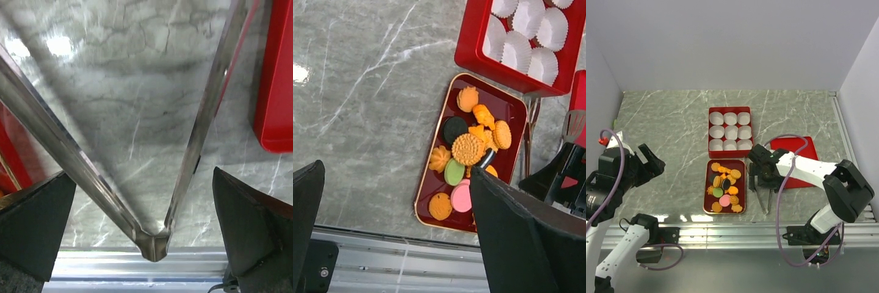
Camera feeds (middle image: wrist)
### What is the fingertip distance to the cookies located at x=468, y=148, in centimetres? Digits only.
28.1

